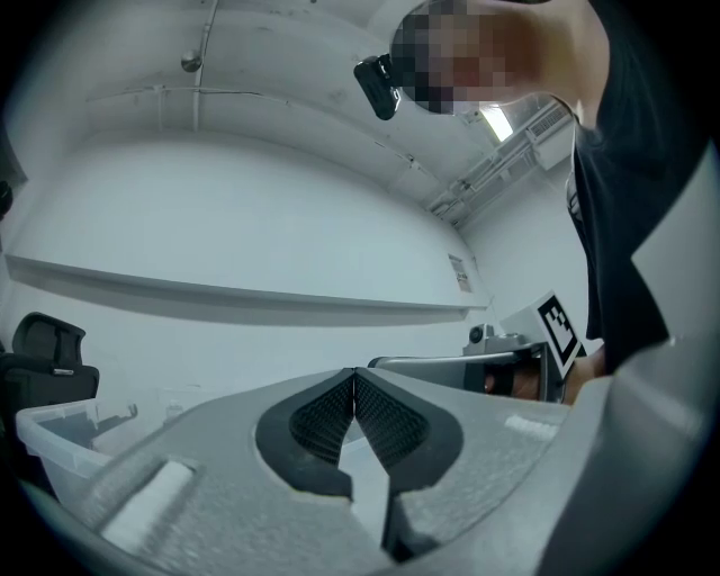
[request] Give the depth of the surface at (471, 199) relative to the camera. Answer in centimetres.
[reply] around 225.6 cm
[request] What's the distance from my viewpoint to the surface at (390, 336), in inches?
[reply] around 51.5 in
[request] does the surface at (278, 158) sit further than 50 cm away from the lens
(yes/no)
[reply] yes
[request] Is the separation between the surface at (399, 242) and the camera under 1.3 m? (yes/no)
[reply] no
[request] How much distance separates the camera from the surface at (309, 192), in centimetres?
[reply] around 129.1 cm
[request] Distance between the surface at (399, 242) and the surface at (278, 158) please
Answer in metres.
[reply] around 1.417 m
